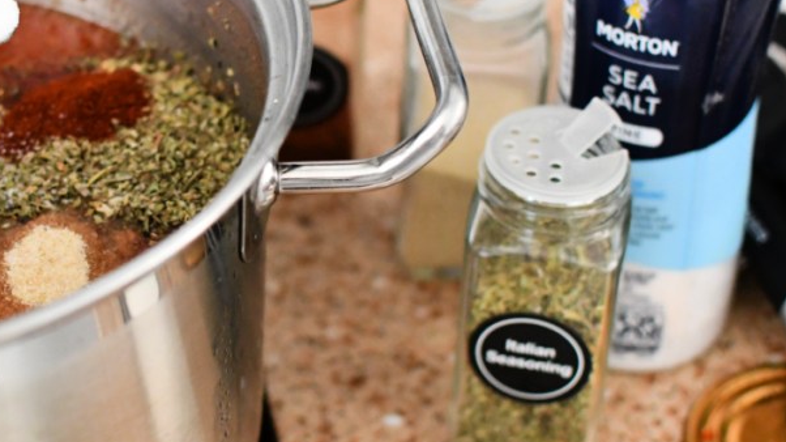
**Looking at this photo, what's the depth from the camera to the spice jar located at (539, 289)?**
Approx. 66.3 centimetres.

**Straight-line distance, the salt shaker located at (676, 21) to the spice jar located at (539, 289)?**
Approx. 9.0 centimetres.

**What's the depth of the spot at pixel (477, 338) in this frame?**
Approx. 67.6 centimetres.

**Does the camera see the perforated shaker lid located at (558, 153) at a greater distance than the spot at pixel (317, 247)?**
Nope.

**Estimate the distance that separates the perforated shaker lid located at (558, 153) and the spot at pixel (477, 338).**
Approx. 6.5 centimetres.

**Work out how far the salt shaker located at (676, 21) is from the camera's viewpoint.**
Approx. 64.4 centimetres.

